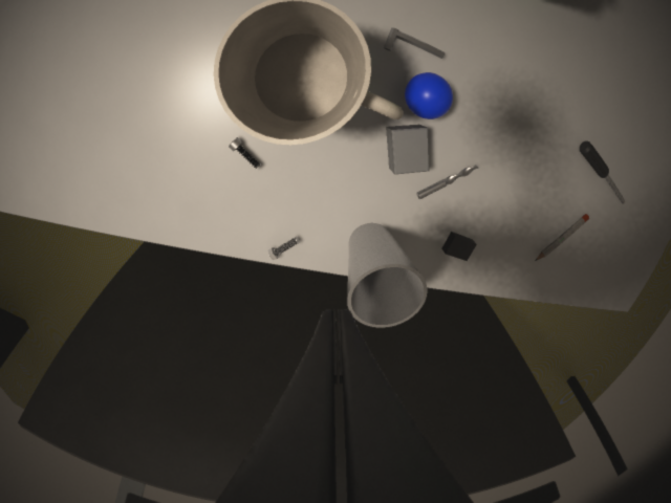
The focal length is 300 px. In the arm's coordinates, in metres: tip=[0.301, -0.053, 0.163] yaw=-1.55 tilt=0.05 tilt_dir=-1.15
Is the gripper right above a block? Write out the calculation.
Block: pixel (408, 149)
Going straight down, the gripper lands at: (324, 177)
Gap right in the picture ≈ 0.075 m
Gap up in the picture ≈ 0.033 m
Picture right, in the arm's axes = (cos(yaw), sin(yaw)) = (cos(-1.55), sin(-1.55)) = (0.021, -1.000)
Picture up, in the arm's axes = (-sin(yaw), cos(yaw)) = (1.000, 0.021)
Move = gap right * picture right + gap up * picture up = 0.075 * (0.021, -1.000) + 0.033 * (1.000, 0.021) = (0.035, -0.074) m
New position = tip + move = (0.301, -0.053) + (0.035, -0.074) = (0.336, -0.127) m
Distance to move = sqrt(0.035^2 + (-0.074)^2) = 0.082 m
Lined up (within 0.02 m)? 0.082 >= 0.02, so no
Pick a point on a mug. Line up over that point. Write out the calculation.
Mug: pixel (295, 71)
Going straight down, the gripper lands at: (324, 177)
Gap right in the picture ≈ -0.022 m
Gap up in the picture ≈ 0.103 m
Picture right, in the arm's axes = (cos(yaw), sin(yaw)) = (cos(-1.55), sin(-1.55)) = (0.021, -1.000)
Picture up, in the arm's axes = (-sin(yaw), cos(yaw)) = (1.000, 0.021)
Move = gap right * picture right + gap up * picture up = -0.022 * (0.021, -1.000) + 0.103 * (1.000, 0.021) = (0.103, 0.024) m
New position = tip + move = (0.301, -0.053) + (0.103, 0.024) = (0.404, -0.029) m
Distance to move = sqrt(0.103^2 + 0.024^2) = 0.106 m
Lined up already (within 0.02 m)? 0.106 >= 0.02, so no
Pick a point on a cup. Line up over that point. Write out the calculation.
Cup: pixel (385, 286)
Going straight down, the gripper lands at: (324, 177)
Gap right in the picture ≈ 0.056 m
Gap up in the picture ≈ -0.098 m
Picture right, in the arm's axes = (cos(yaw), sin(yaw)) = (cos(-1.55), sin(-1.55)) = (0.021, -1.000)
Picture up, in the arm's axes = (-sin(yaw), cos(yaw)) = (1.000, 0.021)
Move = gap right * picture right + gap up * picture up = 0.056 * (0.021, -1.000) + (-0.098) * (1.000, 0.021) = (-0.097, -0.058) m
New position = tip + move = (0.301, -0.053) + (-0.097, -0.058) = (0.204, -0.111) m
Distance to move = sqrt((-0.097)^2 + (-0.058)^2) = 0.113 m
Lined up already (within 0.02 m)? 0.113 >= 0.02, so no
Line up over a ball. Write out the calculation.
Ball: pixel (429, 95)
Going straight down, the gripper lands at: (324, 177)
Gap right in the picture ≈ 0.086 m
Gap up in the picture ≈ 0.082 m
Picture right, in the arm's axes = (cos(yaw), sin(yaw)) = (cos(-1.55), sin(-1.55)) = (0.021, -1.000)
Picture up, in the arm's axes = (-sin(yaw), cos(yaw)) = (1.000, 0.021)
Move = gap right * picture right + gap up * picture up = 0.086 * (0.021, -1.000) + 0.082 * (1.000, 0.021) = (0.084, -0.084) m
New position = tip + move = (0.301, -0.053) + (0.084, -0.084) = (0.385, -0.137) m
Distance to move = sqrt(0.084^2 + (-0.084)^2) = 0.119 m
Lined up already (within 0.02 m)? 0.119 >= 0.02, so no
